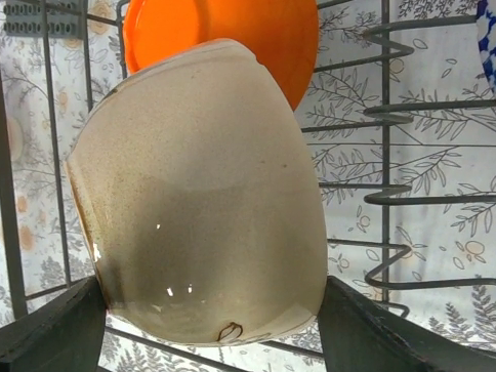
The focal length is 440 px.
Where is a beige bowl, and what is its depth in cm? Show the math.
Pixel: (190, 164)
Edge pixels: (159, 63), (239, 342)
Size in the image = sqrt((239 - 159)^2 + (342 - 63)^2) = 290 px
Actual size: about 8.5 cm
Distance from the camera = focal length * actual size / size in the image = 440 * 8.5 / 290 = 12.9 cm
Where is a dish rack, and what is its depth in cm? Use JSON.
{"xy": [389, 115], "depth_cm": 23.2}
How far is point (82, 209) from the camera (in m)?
0.132
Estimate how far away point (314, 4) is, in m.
0.219
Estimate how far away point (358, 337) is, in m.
0.106
